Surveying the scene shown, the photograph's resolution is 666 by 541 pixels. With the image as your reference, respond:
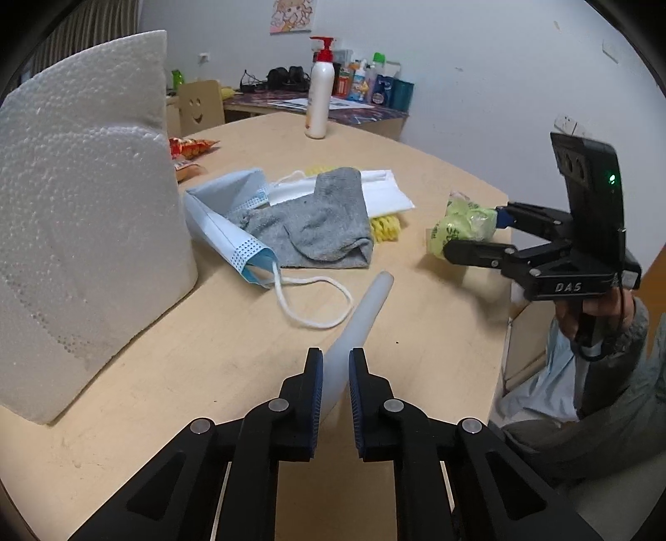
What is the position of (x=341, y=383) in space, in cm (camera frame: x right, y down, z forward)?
(0.4, 5.0, 13.1)

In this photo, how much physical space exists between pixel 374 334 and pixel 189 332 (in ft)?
0.382

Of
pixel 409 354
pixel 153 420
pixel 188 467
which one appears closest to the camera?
pixel 188 467

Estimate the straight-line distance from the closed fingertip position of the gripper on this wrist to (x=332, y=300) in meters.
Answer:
0.049

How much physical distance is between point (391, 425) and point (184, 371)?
0.115 metres

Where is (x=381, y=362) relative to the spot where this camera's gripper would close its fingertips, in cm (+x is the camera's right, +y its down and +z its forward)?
(2.8, 0.8, 1.5)

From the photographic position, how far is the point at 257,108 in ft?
2.094

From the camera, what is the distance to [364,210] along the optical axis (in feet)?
0.624

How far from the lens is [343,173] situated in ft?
0.613

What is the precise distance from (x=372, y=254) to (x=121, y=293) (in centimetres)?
18.2

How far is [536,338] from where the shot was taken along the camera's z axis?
32.93 inches

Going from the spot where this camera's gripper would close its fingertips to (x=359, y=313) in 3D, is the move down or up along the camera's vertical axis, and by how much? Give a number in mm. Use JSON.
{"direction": "up", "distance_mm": 19}

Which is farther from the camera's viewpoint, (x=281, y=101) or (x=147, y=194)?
(x=281, y=101)

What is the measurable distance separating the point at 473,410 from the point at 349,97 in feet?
3.861

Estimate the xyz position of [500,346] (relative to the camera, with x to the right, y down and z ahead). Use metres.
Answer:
(0.128, 0.043, 0.164)

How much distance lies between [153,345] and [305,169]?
266 millimetres

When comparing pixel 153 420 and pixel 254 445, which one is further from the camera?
pixel 153 420

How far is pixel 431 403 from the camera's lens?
0.432ft

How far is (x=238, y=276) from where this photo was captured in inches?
6.79

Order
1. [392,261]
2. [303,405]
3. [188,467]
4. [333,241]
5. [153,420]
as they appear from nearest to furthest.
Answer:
[188,467], [303,405], [153,420], [333,241], [392,261]

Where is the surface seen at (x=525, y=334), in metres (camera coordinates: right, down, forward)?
(0.897, 0.210, 0.951)

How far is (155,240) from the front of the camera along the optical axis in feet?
0.361

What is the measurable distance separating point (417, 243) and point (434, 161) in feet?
1.008

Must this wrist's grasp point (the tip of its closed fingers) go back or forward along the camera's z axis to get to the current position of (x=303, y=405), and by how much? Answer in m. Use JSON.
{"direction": "back", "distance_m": 0.052}

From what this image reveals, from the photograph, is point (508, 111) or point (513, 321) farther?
point (513, 321)

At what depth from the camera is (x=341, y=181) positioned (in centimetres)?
18.8

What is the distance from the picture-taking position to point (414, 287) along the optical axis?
0.191 m
